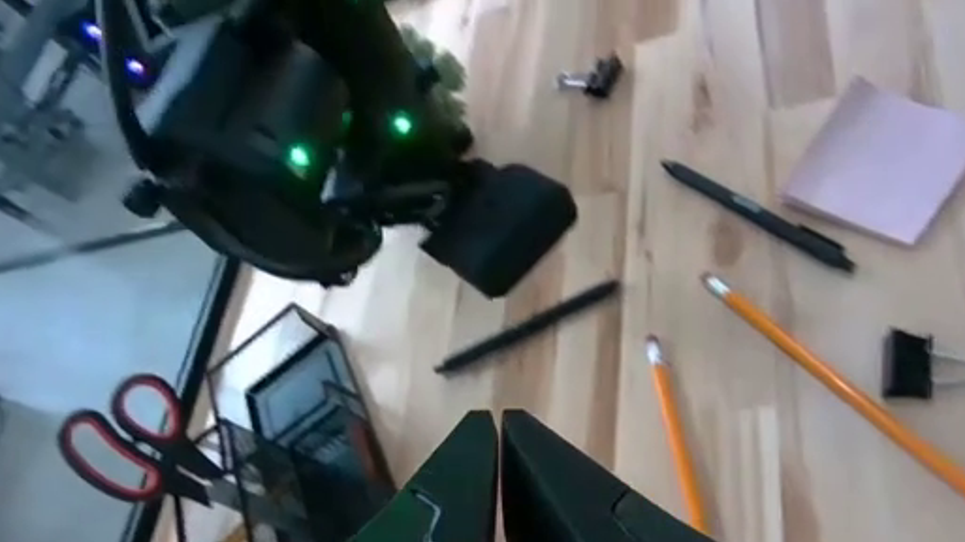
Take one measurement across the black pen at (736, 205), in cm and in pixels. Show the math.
Physical span: about 13.4 cm
Edges: (666, 170), (853, 264)
Apparent span = sqrt((853 - 666)^2 + (264 - 170)^2) = 209 px
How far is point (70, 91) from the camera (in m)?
3.288
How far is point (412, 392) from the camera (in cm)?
45.8
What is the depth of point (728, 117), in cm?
41.9
